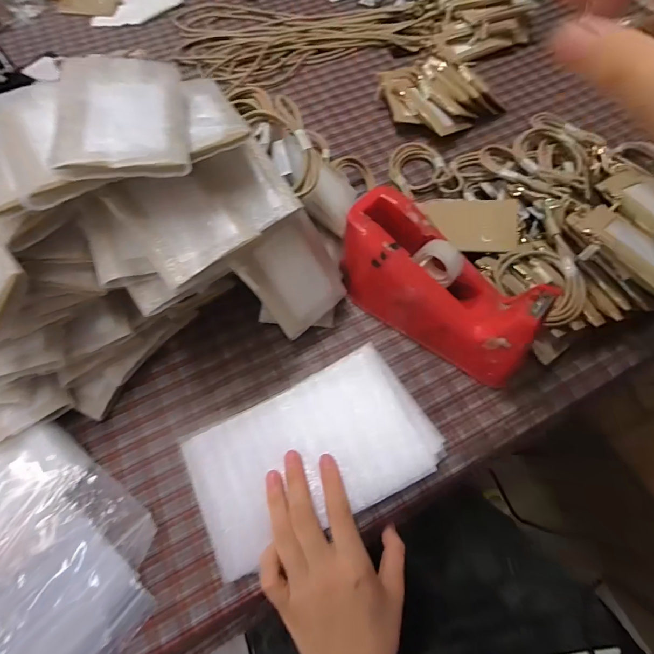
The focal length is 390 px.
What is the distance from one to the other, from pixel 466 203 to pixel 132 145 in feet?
1.192

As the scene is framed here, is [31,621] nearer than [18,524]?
Yes

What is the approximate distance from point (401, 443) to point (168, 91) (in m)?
0.320

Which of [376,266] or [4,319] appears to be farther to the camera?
[376,266]

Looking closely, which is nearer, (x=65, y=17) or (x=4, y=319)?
(x=4, y=319)

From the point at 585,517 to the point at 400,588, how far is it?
668 mm

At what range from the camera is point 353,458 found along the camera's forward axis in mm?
323

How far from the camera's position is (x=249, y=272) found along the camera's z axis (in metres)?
0.342

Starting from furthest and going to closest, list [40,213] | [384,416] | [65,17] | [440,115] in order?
1. [65,17]
2. [440,115]
3. [384,416]
4. [40,213]

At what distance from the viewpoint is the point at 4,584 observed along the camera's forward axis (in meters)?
0.279

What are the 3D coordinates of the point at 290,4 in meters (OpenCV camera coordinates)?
(-0.068, -0.605, 0.723)

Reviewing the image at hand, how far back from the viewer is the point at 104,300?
33.7 centimetres

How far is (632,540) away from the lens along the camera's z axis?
0.695m

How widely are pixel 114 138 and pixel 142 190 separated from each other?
0.139 ft

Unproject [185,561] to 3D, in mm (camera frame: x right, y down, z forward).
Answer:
(-114, 189, 310)

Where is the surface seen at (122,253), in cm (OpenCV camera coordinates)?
(-14.7, -5.3, 27.7)

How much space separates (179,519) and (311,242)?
26.8cm

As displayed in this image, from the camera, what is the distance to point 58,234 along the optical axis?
0.281 metres

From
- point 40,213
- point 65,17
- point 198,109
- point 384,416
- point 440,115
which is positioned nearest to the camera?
point 40,213

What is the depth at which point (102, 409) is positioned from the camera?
0.361 meters

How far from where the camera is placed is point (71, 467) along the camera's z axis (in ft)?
1.070

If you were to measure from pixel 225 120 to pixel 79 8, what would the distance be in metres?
0.721

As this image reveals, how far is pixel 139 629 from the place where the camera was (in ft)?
0.950
